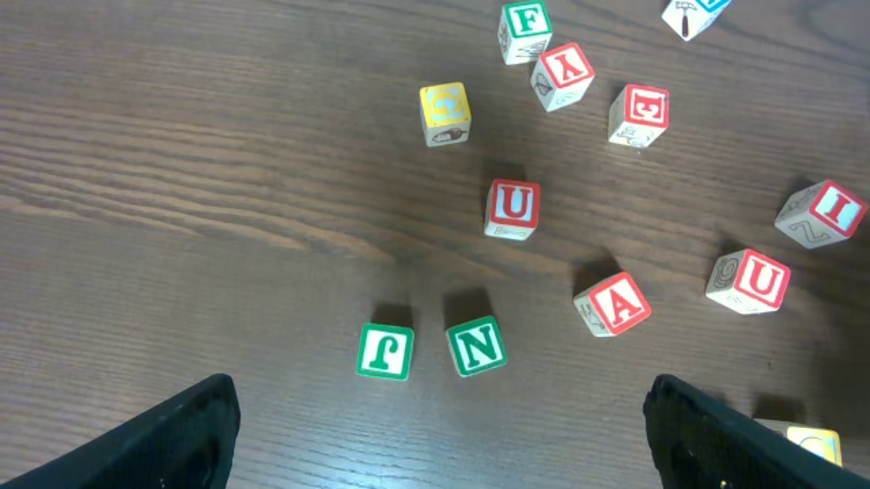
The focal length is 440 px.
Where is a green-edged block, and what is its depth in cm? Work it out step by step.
Position in the image: (479, 352)
Endpoints: (469, 321), (484, 371)
Size in pixels = √((484 − 469)² + (371 − 321)²) = 52 px
Real size ≈ 2.9 cm
Depth = focal length × real size ÷ size in pixels = 440 × 2.9 ÷ 52 = 24.5 cm
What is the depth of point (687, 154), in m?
0.32
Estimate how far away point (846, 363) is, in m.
0.29
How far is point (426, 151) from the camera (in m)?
0.32
